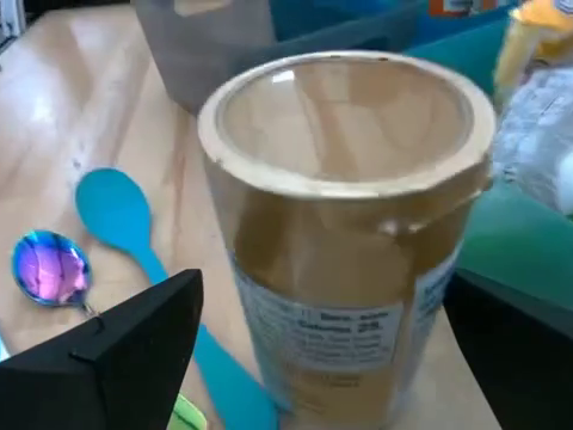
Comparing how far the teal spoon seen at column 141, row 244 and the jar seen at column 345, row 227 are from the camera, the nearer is the jar.
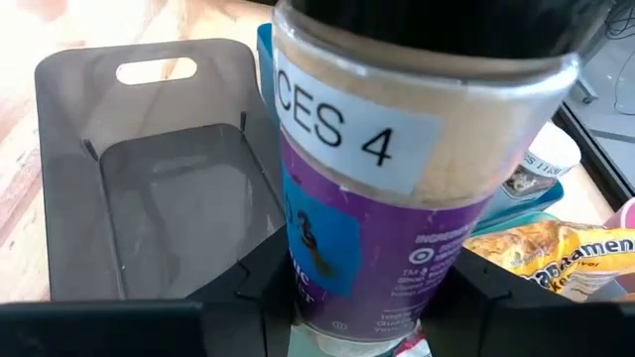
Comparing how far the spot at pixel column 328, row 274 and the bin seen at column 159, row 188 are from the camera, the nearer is the spot at pixel column 328, row 274.
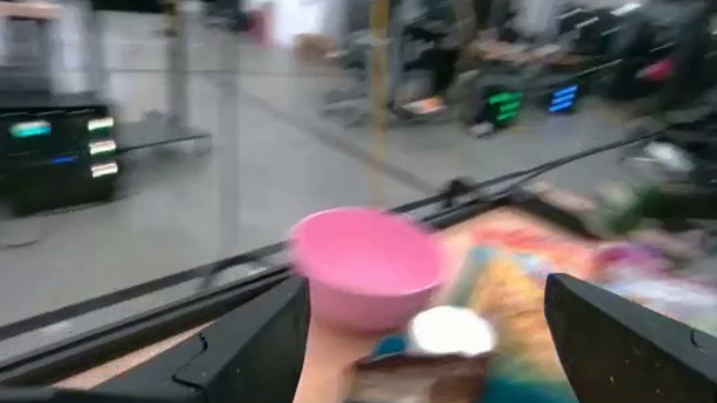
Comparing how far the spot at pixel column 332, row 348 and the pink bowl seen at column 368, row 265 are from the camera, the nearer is the spot at pixel column 332, row 348.
